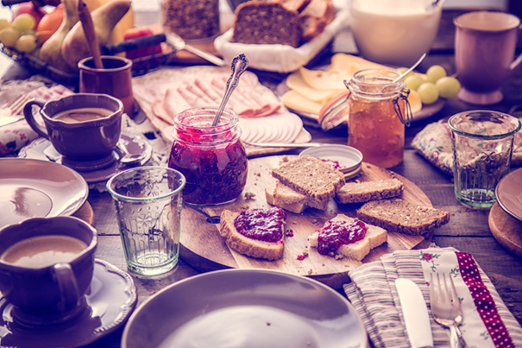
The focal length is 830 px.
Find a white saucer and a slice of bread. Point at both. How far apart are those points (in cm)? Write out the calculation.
White saucer: at (92, 176), depth: about 90.7 cm
Slice of bread: at (402, 216), depth: about 84.1 cm
Gap in the image plane: about 32.8 cm
Depth gap = 90.7 - 84.1 = 6.6 cm
Total distance = sqrt(gap in the image plane^2 + depth gap^2) = sqrt(32.8^2 + 6.6^2) = 33.5 cm
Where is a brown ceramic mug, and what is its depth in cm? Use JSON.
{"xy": [79, 124], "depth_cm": 88.2}
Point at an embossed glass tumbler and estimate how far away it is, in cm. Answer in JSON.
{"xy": [148, 217], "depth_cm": 77.7}
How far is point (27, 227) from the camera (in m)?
0.702
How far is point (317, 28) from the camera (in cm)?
125.0
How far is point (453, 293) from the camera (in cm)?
72.9
